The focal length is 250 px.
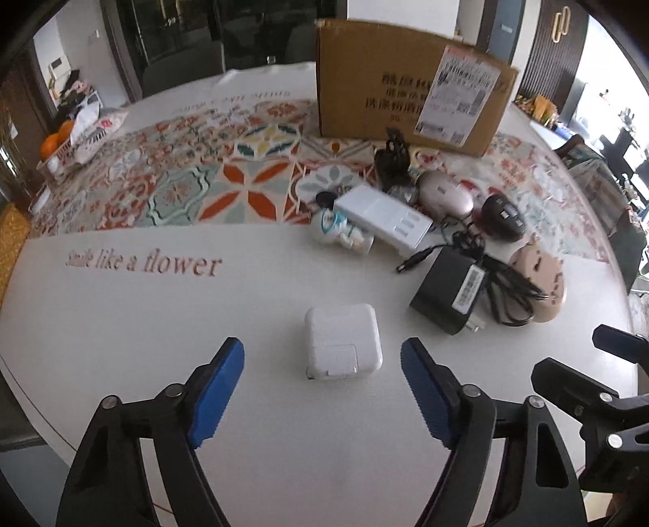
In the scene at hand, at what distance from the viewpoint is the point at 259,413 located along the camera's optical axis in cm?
14.5

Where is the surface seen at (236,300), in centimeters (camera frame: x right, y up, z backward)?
(-6.5, -1.9, -18.3)

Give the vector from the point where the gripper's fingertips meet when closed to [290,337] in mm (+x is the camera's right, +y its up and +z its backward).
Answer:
(-22, -8, -39)

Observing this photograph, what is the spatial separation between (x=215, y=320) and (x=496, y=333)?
0.224m

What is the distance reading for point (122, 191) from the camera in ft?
0.856

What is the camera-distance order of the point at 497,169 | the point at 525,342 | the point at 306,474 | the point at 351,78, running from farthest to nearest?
the point at 497,169 → the point at 351,78 → the point at 525,342 → the point at 306,474

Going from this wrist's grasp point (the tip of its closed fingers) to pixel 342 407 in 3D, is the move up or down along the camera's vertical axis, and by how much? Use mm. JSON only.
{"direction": "down", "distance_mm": 51}

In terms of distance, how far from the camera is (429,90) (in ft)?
0.637

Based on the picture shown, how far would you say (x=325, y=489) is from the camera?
11.9cm

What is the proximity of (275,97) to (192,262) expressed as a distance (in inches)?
13.88

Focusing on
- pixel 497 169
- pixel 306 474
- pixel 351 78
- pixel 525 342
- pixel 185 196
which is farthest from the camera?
pixel 497 169

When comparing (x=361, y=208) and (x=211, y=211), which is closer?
(x=361, y=208)

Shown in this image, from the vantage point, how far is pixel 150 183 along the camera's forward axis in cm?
26.1

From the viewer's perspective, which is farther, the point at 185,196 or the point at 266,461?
the point at 185,196

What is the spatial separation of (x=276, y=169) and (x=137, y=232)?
0.566ft

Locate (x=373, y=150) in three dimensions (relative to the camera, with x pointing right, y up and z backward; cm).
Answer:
(6.2, 15.0, -26.8)

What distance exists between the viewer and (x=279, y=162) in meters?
0.258

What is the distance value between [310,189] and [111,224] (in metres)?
0.258

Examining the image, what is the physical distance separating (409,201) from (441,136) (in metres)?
0.121

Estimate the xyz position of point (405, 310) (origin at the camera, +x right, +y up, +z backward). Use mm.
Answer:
(62, -26, -177)

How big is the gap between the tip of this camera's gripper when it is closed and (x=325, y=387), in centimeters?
4.5

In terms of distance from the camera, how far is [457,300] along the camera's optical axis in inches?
5.83

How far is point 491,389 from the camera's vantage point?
0.144 meters

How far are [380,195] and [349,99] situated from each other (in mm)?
124

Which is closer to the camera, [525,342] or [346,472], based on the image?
[346,472]

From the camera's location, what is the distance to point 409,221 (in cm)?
19.3

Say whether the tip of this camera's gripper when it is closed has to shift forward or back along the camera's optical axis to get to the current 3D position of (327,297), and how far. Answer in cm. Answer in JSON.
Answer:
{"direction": "forward", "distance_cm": 5.2}
